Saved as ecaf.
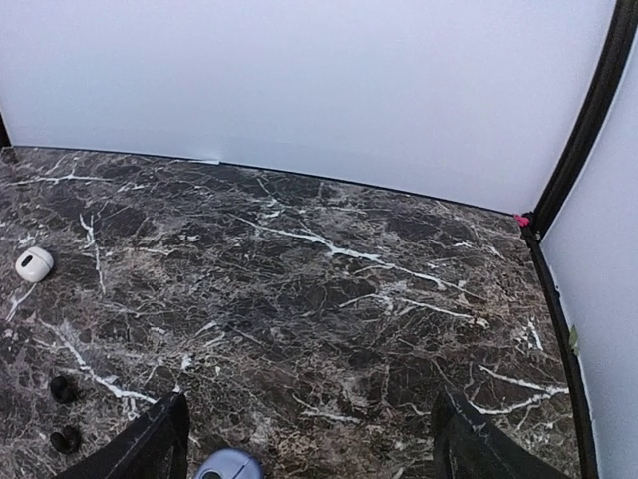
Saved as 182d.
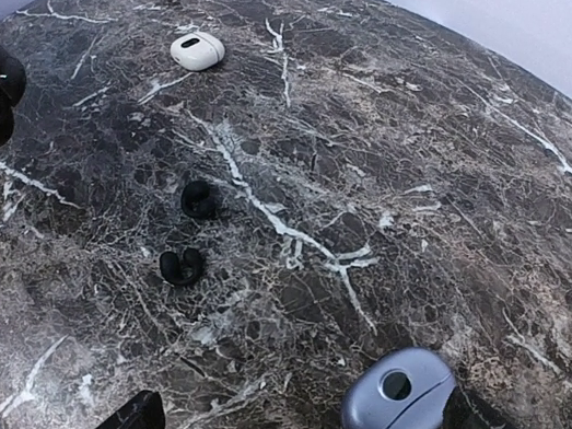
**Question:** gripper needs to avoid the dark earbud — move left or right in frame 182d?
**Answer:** right

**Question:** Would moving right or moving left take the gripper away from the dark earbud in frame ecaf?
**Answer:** right

